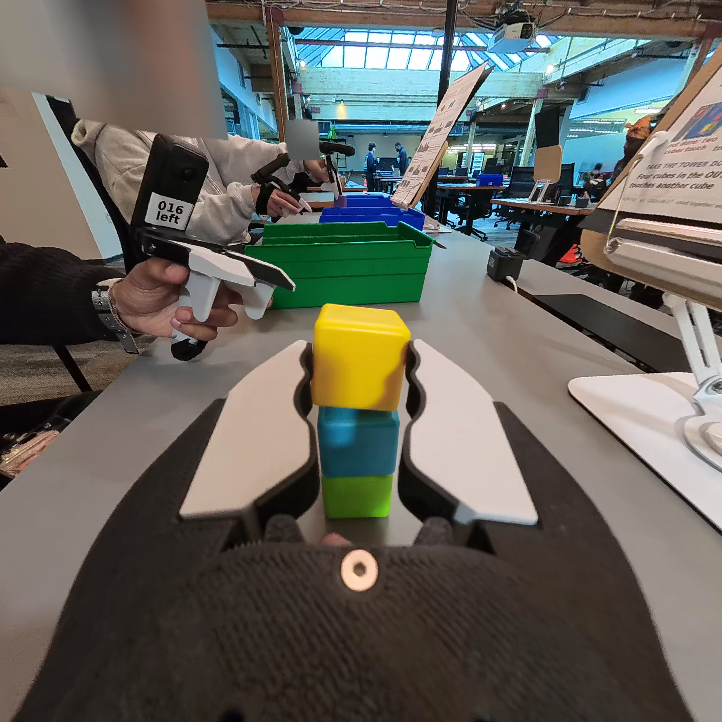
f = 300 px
How far does the camera sit from pixel (529, 41)?
A: 233.6 centimeters
B: 447.1 centimeters

B: 447.1 centimeters

Estimate depth: pixel (47, 304).
A: 16.0 centimeters
B: 31.3 centimeters

B: 31.3 centimeters

From pixel (199, 400), how far is pixel (19, 158)?
A: 228.5 centimeters
B: 431.8 centimeters

B: 431.8 centimeters

